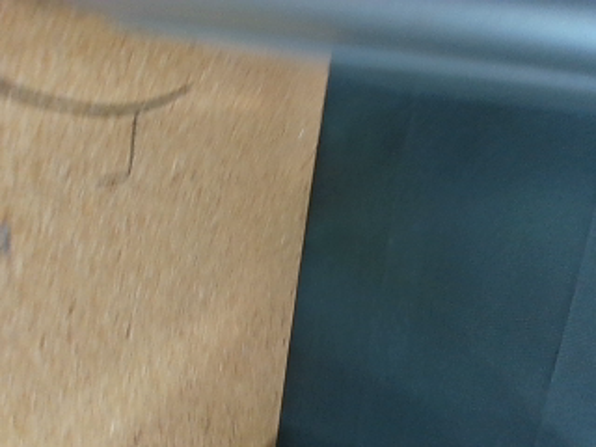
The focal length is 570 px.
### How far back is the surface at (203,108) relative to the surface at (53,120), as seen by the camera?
~85 mm

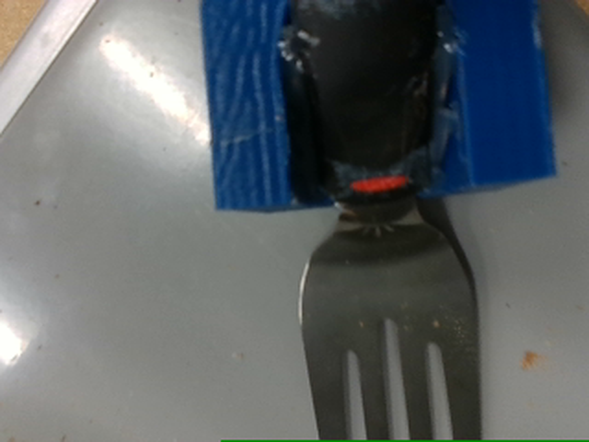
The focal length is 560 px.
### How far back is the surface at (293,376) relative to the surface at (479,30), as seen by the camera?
~68 mm

